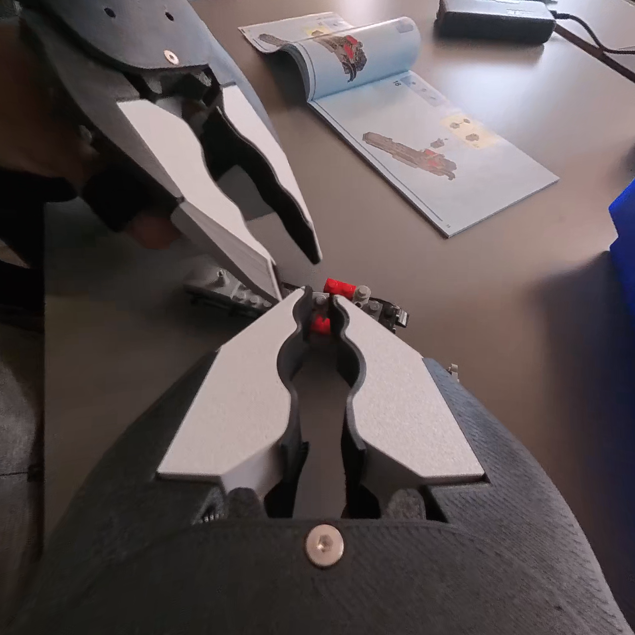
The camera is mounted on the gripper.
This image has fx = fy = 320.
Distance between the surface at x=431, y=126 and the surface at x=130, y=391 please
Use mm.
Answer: 319 millimeters
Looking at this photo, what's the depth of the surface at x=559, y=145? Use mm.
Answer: 287 millimeters
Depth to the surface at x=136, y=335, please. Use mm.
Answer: 188 millimeters
